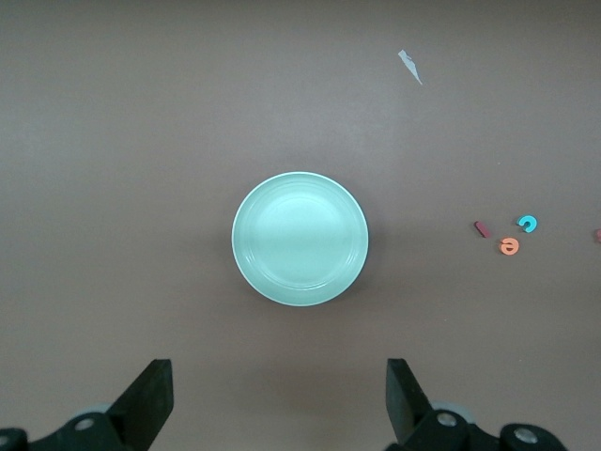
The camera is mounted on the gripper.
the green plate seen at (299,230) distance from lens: 21.3 in
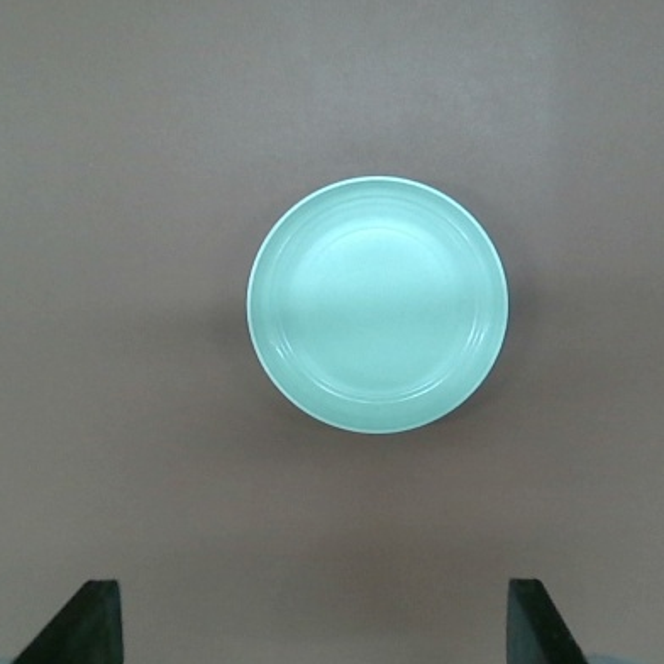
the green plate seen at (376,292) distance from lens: 20.2 in
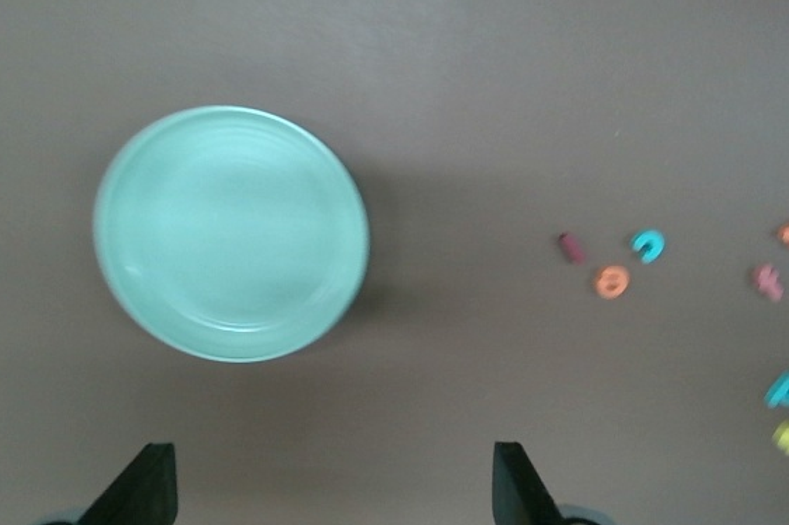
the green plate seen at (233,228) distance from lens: 16.6 in
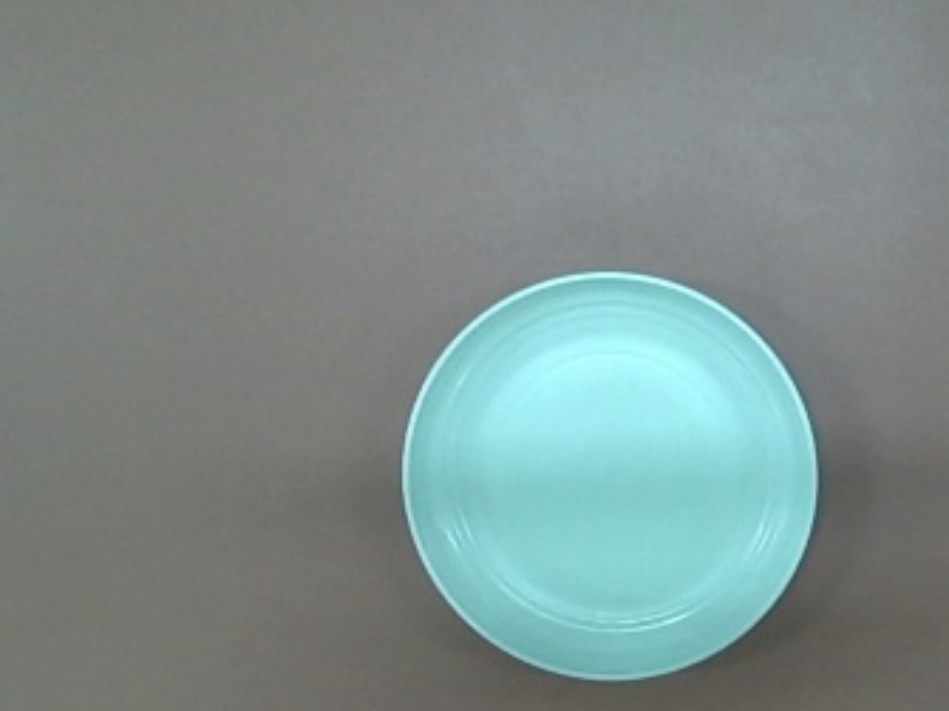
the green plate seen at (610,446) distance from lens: 21.2 in
